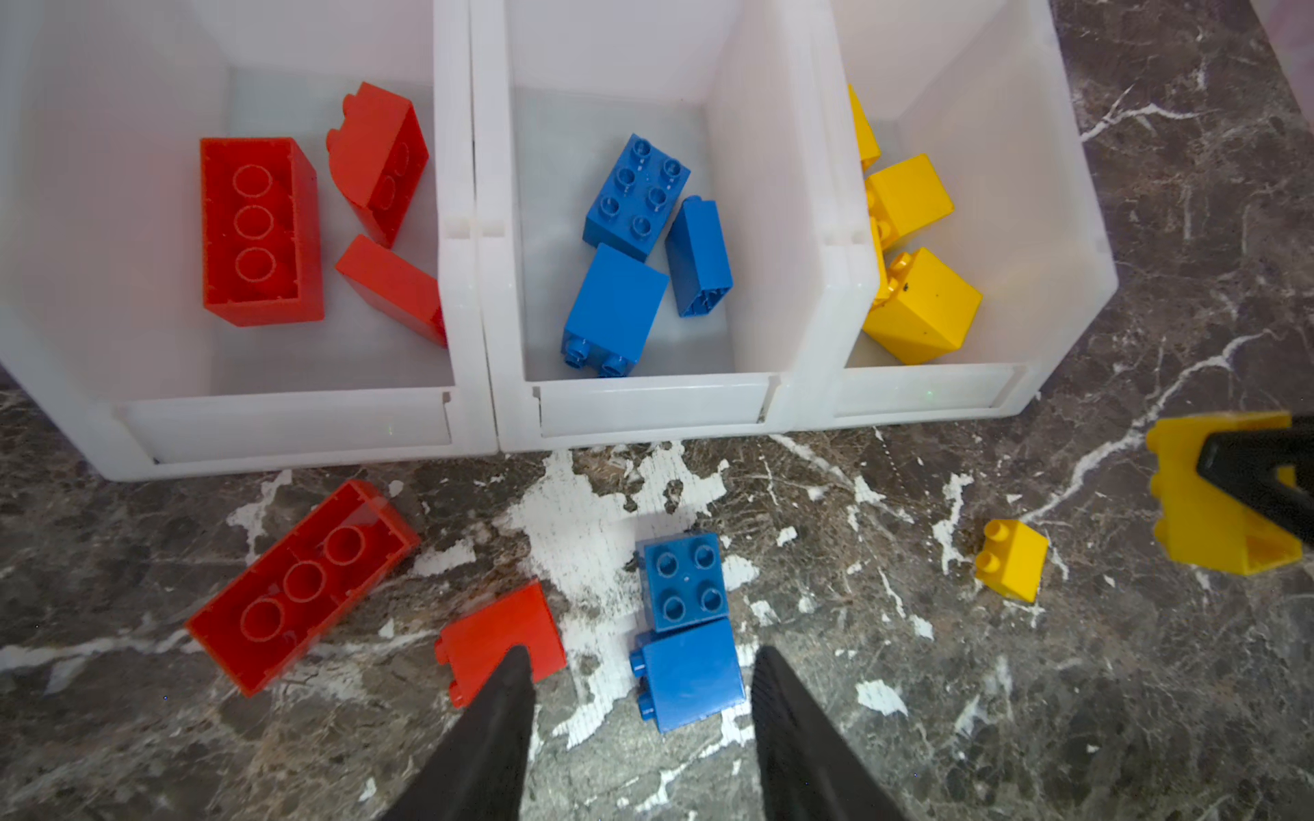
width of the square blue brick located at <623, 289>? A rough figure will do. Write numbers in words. Thirty-one millimetres
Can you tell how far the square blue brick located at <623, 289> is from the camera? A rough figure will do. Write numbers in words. One hundred eighty-seven millimetres
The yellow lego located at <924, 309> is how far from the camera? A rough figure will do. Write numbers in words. Two hundred sixteen millimetres
